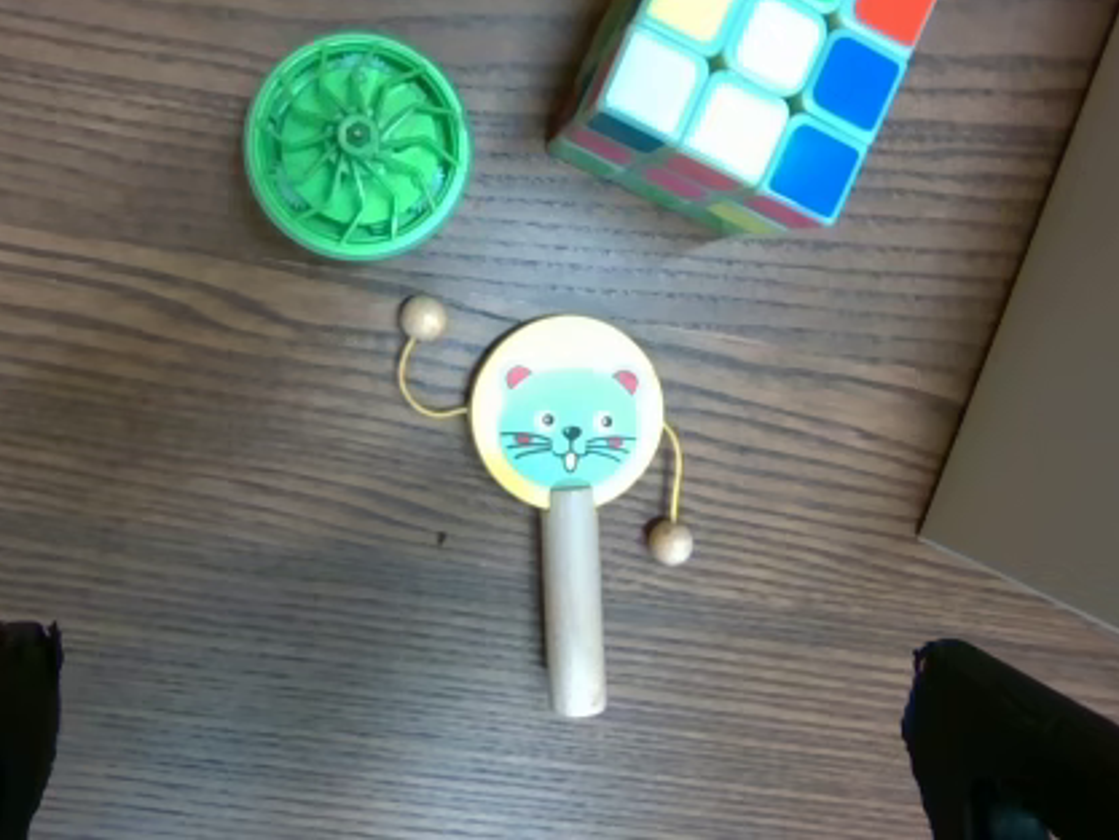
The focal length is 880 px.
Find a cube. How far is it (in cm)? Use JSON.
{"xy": [758, 36], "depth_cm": 17.3}
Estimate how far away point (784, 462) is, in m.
0.24
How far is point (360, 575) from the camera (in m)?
0.23
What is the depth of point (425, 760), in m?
0.24
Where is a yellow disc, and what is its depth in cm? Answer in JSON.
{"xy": [567, 409], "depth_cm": 22.3}
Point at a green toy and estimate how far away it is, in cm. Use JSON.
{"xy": [358, 143], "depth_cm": 19.7}
